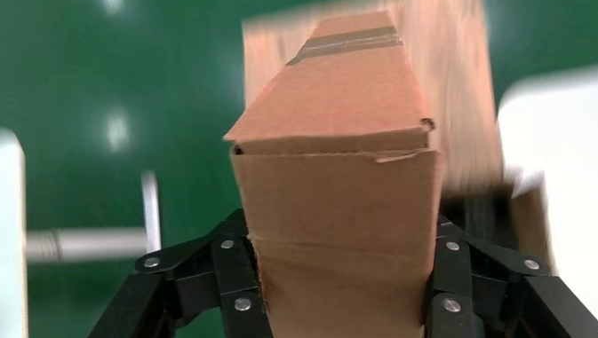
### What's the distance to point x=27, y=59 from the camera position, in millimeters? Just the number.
619

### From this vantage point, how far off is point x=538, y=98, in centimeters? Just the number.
51.0

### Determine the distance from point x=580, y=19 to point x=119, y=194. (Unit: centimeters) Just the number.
66.6

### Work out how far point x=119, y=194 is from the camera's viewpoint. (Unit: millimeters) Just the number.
566

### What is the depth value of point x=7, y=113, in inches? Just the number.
25.1

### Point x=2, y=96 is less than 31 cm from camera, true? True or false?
False.

